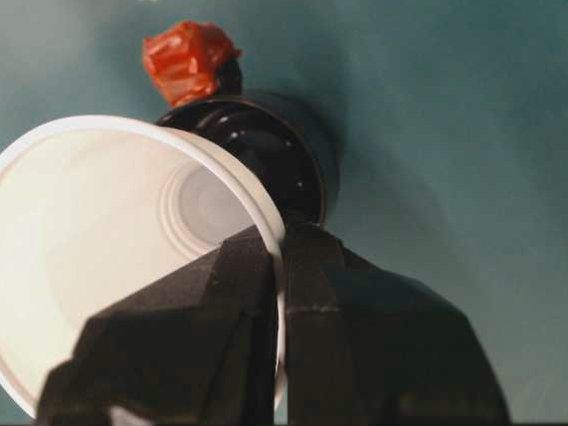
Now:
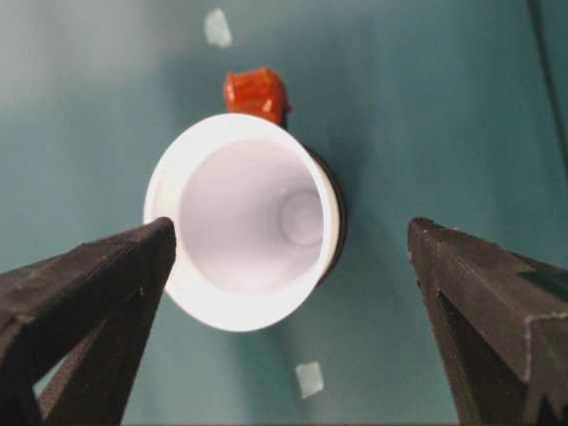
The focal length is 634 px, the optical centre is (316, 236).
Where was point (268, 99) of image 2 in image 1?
[193, 59]
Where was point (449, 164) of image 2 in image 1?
[444, 61]
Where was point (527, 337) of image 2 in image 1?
on the gripper
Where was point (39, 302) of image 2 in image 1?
on the gripper
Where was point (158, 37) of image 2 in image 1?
[83, 9]
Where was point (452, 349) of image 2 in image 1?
on the gripper
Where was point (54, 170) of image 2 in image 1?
hidden
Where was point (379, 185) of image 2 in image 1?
[369, 108]
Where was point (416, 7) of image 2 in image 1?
out of view
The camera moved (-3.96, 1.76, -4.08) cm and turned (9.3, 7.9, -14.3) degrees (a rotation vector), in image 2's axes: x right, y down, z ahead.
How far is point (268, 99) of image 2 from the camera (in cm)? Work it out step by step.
Same point in image 1: (193, 59)
Lens distortion: small
With the camera's turn undone = (193, 59) rotated by (-9.3, -7.9, 14.3) degrees = (142, 126)
Shift in x = 142 - 268 = -126 px
Pixels from centre = 142 - 316 = -174 px
Depth = (focal length × move right - pixels from centre × move ahead) / shift = (634 × (-3.96) - (-174) × (-4.08)) / (-126) = (-2510.64 - 709.92) / (-126) = -3220.56 / (-126) = 25.6 cm
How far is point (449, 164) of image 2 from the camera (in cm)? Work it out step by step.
Same point in image 1: (444, 61)
Lens distortion: small
With the camera's turn undone = (444, 61) rotated by (-9.3, -7.9, 14.3) degrees = (378, 194)
Shift in x = 378 - 449 = -71 px
Pixels from centre = 378 - 316 = 62 px
Depth = (focal length × move right - pixels from centre × move ahead) / shift = (634 × (-3.96) - 62 × (-4.08)) / (-71) = (-2510.64 - (-252.96)) / (-71) = -2257.68 / (-71) = 31.8 cm
